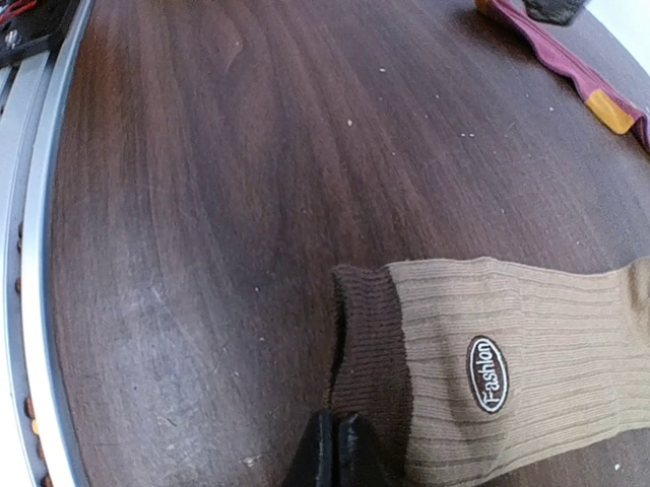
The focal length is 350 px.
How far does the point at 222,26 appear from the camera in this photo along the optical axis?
0.166 m

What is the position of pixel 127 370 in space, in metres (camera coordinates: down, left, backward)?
(0.041, 0.064, -0.091)

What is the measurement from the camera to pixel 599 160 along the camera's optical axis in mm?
181

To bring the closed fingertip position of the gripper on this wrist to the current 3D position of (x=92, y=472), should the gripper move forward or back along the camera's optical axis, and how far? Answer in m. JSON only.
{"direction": "back", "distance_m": 0.018}

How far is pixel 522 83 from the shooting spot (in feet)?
0.642

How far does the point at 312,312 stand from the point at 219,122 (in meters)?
0.088

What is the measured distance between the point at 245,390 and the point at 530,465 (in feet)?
0.363

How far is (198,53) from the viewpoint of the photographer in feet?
0.503

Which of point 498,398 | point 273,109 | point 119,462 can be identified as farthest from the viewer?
point 273,109

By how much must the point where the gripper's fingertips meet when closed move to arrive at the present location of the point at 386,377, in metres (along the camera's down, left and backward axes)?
(-0.011, -0.016, -0.011)

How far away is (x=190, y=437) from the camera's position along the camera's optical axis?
8.7 cm

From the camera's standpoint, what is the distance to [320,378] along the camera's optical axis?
10.2 cm

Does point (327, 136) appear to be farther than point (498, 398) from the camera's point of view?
Yes

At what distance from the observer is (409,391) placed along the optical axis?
10.1cm

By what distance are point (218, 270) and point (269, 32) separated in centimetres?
14.0

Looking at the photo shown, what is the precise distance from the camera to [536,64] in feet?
0.711

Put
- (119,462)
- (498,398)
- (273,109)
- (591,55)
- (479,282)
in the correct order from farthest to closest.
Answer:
(591,55), (273,109), (479,282), (498,398), (119,462)

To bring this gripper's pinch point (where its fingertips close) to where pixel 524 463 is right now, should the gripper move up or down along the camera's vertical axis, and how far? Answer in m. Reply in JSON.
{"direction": "down", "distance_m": 0.029}

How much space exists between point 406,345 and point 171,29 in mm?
204

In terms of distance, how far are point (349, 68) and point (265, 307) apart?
0.423ft

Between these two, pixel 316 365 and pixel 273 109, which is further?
pixel 273 109

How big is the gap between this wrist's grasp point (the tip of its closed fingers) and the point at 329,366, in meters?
0.019

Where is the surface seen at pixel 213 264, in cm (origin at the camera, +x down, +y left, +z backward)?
(0.8, 3.9, -11.1)

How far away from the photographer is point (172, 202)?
0.384 ft

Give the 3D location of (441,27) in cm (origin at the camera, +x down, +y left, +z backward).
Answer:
(-15.3, -8.0, -20.6)

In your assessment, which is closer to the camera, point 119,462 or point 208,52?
point 119,462

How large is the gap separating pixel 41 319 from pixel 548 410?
19.3 cm
